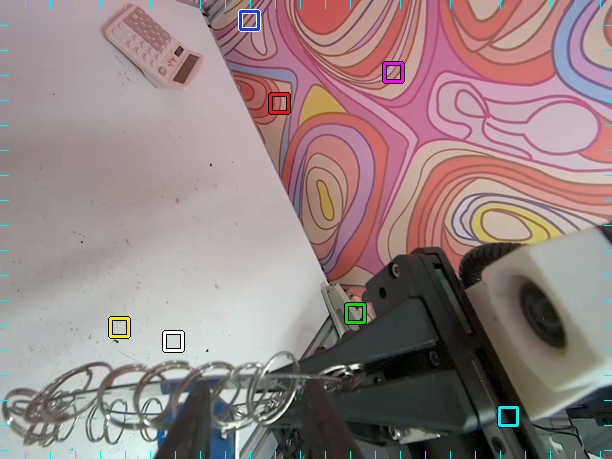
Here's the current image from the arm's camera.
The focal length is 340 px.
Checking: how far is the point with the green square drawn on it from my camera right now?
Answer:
29.7 inches
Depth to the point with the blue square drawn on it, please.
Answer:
30.8 inches
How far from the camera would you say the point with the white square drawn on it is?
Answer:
16.6 inches
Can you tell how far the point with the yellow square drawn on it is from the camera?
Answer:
14.5 inches
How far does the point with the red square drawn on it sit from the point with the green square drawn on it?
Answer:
18.9 inches
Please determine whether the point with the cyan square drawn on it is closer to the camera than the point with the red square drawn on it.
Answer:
yes
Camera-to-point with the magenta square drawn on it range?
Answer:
27.4 inches
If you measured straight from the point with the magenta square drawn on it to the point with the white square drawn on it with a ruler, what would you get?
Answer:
24.0 inches
